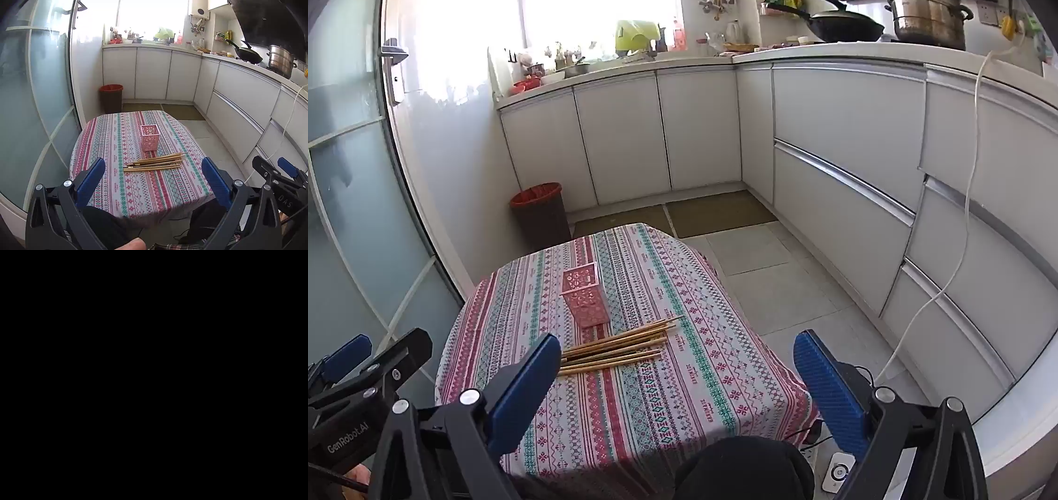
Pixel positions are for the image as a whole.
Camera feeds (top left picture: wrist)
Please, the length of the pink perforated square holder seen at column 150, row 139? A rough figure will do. 12 cm
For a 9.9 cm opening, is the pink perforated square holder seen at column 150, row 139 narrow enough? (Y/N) Y
